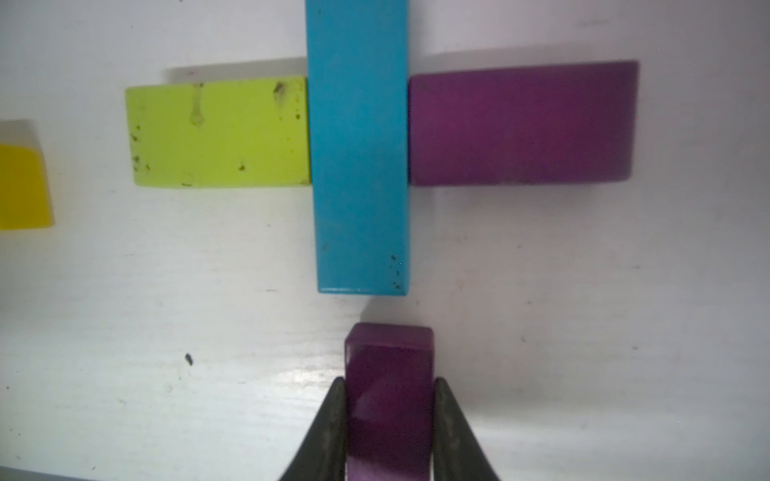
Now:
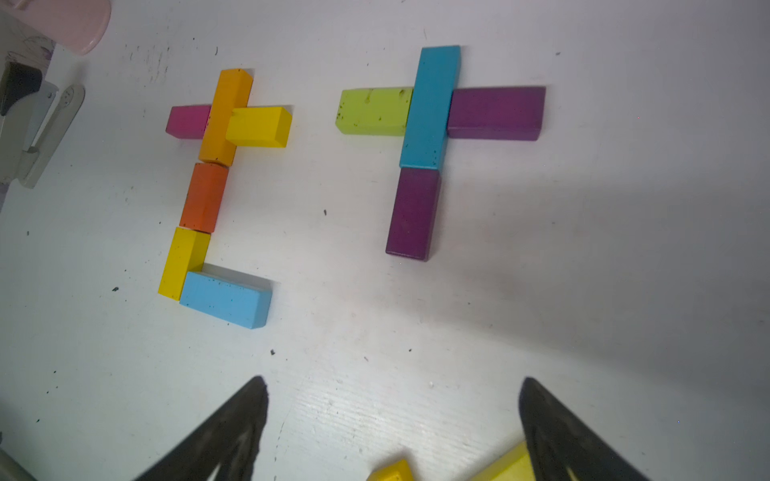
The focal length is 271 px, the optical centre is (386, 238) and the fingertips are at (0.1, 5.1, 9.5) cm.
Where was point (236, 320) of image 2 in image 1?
out of view
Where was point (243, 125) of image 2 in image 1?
out of view
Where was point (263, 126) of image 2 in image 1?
out of view
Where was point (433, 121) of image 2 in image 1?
[374, 170]
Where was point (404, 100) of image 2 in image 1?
[291, 113]
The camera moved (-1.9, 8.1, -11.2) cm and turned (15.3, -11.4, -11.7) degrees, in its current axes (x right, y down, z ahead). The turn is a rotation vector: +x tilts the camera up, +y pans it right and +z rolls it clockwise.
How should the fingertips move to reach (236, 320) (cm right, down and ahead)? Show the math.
In image 1: out of view, so can't triangulate
Depth ≈ 21.8 cm
Right of the camera ≈ -12.1 cm
Down from the camera ≈ 6.2 cm
Offset = (right, down, depth) - fingertips = (-12.1, 6.2, 21.8) - (0.1, 5.1, 9.5) = (-12.2, 1.1, 12.3) cm
Between the fingers? no
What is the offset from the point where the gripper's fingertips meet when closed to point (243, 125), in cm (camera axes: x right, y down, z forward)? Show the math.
In image 1: out of view, so can't triangulate
Depth ≈ 25.1 cm
Right of the camera ≈ -13.3 cm
Down from the camera ≈ -9.8 cm
Offset = (right, down, depth) - fingertips = (-13.3, -9.8, 25.1) - (0.1, 5.1, 9.5) = (-13.4, -14.9, 15.6) cm
Between the fingers? no
